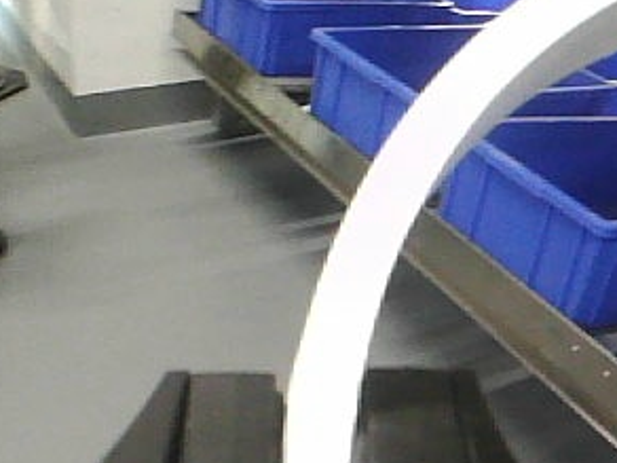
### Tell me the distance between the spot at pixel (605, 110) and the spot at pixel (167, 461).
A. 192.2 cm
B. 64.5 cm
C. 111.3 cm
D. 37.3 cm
A.

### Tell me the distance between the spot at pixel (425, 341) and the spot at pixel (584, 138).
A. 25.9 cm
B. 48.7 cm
B.

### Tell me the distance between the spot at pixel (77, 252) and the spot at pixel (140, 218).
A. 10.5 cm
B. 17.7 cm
B.

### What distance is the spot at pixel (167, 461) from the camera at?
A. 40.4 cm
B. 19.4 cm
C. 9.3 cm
C.

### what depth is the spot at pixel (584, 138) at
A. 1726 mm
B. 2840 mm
A.

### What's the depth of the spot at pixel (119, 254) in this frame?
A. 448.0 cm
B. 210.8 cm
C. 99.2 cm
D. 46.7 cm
B.

